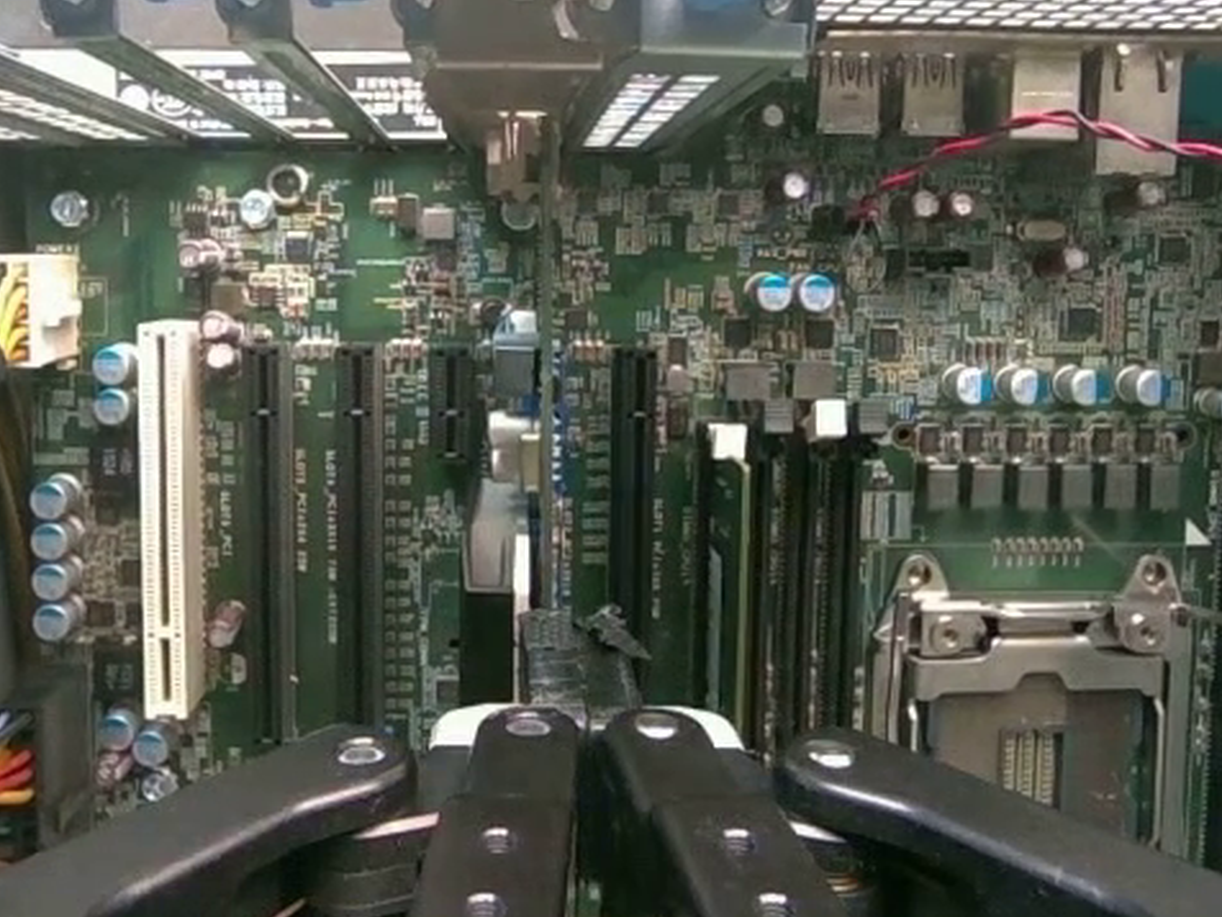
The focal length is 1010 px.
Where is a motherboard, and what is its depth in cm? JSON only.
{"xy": [863, 448], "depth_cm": 21.8}
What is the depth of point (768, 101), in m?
0.219
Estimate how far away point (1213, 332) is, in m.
0.231
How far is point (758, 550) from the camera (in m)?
0.228
